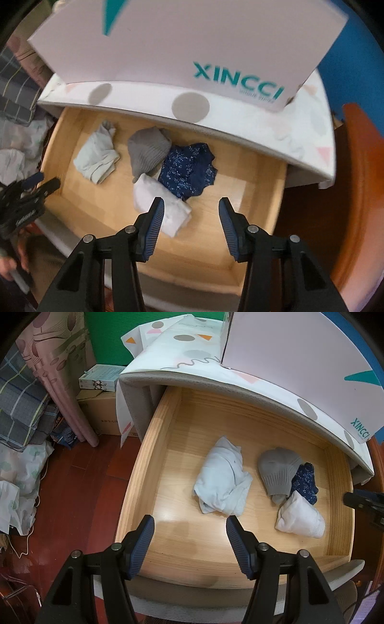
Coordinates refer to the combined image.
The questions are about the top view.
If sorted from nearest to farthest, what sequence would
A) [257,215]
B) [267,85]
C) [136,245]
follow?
[136,245] < [267,85] < [257,215]

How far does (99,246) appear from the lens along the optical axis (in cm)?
6.2

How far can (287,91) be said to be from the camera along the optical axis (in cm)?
8.7

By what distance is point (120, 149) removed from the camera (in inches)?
10.71

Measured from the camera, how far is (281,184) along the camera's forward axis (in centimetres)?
16.6

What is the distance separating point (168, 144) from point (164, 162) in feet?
0.092

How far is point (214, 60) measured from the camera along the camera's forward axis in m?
0.086

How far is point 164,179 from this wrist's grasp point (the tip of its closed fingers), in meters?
0.101

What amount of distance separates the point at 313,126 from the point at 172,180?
7.97 inches

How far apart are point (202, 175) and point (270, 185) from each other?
0.104m

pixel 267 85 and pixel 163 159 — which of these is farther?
pixel 163 159

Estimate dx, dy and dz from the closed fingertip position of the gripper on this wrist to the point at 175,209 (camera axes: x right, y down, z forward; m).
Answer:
(-0.020, 0.027, 0.071)

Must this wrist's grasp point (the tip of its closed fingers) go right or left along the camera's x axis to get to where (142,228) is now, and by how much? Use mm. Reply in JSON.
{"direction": "left", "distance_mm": 28}

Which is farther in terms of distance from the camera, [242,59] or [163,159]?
[163,159]

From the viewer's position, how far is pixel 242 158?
0.837 ft

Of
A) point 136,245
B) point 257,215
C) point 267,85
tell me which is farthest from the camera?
point 257,215

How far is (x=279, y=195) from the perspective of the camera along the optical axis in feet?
0.537

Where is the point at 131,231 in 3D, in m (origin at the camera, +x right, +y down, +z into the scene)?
(-0.032, 0.038, 0.072)

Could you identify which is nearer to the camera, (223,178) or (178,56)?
(178,56)

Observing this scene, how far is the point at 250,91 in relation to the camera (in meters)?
0.104

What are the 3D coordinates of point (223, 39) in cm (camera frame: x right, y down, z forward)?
(2.1, -7.8, 6.6)

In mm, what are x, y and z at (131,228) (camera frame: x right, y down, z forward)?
(-33, 36, 75)

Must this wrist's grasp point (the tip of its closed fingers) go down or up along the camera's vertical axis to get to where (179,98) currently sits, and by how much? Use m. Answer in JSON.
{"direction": "up", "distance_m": 0.096}

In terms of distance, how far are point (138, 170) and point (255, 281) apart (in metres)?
0.217

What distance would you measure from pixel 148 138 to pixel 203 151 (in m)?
0.090

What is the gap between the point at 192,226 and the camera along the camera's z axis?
9.21 inches

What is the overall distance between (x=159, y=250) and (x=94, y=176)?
7.00 inches
